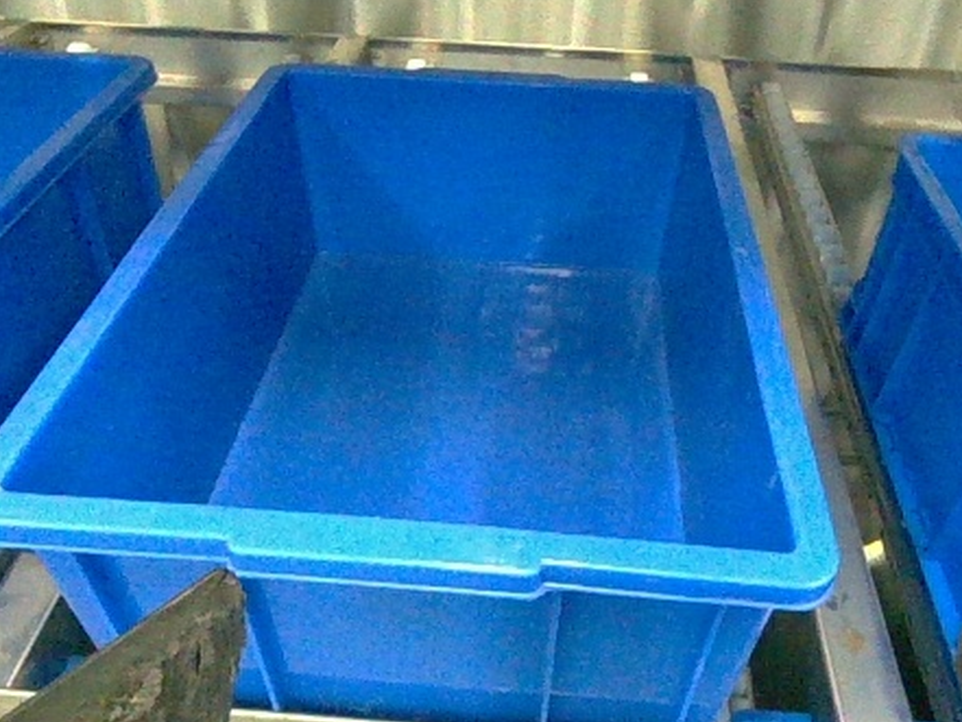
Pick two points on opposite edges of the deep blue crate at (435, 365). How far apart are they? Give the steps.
True size ≈ 34.7 cm
Edge pixels: (48, 366), (802, 423)
Size in pixels = √((802 - 48)² + (423 - 366)²) = 756 px
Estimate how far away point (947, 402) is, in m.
0.534
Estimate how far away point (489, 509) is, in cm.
56.9
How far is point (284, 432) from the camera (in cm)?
61.2
